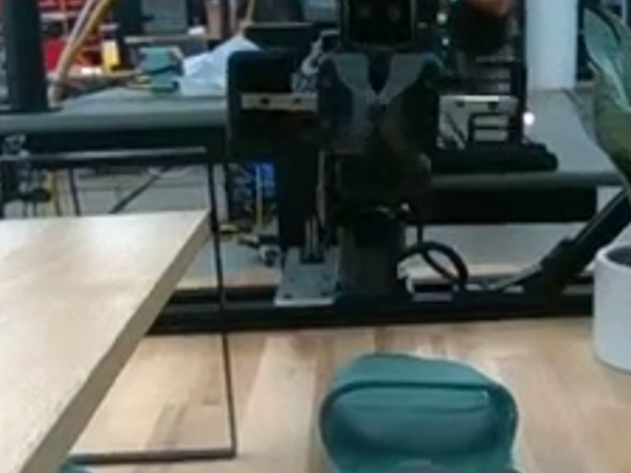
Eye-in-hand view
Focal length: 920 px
Q: Tell me the distance from the camera to pixel (x=285, y=339). Answer in millimetres.
A: 829
Q: Which is at a greater distance from the camera, pixel (x=274, y=409) or pixel (x=300, y=299)?
A: pixel (x=300, y=299)
Q: What's the range from the camera to pixel (x=559, y=305)? Answer in millimetres.
A: 848
Q: Work out whether pixel (x=288, y=333) or pixel (x=111, y=457) is the more distant one.
A: pixel (x=288, y=333)
